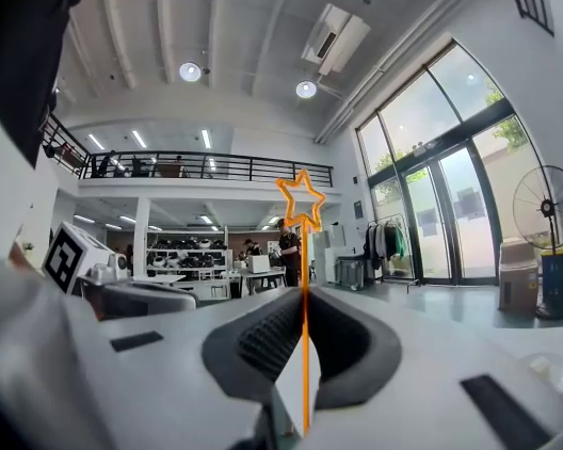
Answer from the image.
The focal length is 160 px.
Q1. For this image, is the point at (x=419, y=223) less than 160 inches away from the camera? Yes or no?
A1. yes

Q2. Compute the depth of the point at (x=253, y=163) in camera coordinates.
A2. 4451 millimeters

